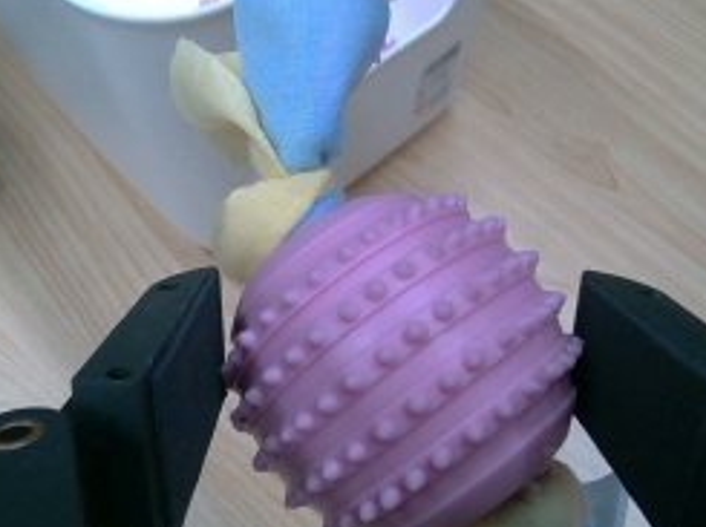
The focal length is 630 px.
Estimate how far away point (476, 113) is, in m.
0.33
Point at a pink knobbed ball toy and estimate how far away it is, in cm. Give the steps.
Location: (404, 355)
Opposite edges: (303, 231), (497, 503)
Apparent size = √((497 − 303)² + (503 − 231)²) = 334 px
Real size ≈ 4.6 cm
Depth = focal length × real size / apparent size = 630 × 4.6 / 334 = 8.7 cm
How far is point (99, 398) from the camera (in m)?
0.07
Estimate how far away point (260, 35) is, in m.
0.10
